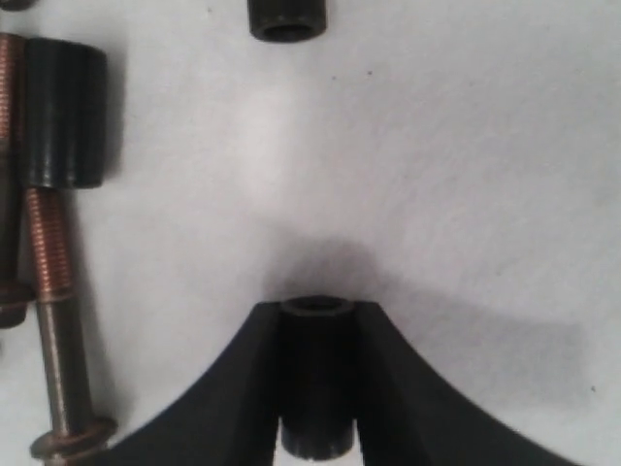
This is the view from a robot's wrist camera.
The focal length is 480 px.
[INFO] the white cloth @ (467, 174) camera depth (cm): 10.8
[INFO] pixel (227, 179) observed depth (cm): 11.3
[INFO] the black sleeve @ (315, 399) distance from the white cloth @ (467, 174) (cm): 5.9
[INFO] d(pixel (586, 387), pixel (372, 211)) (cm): 6.4
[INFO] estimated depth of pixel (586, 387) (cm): 11.2
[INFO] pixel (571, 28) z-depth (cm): 10.3
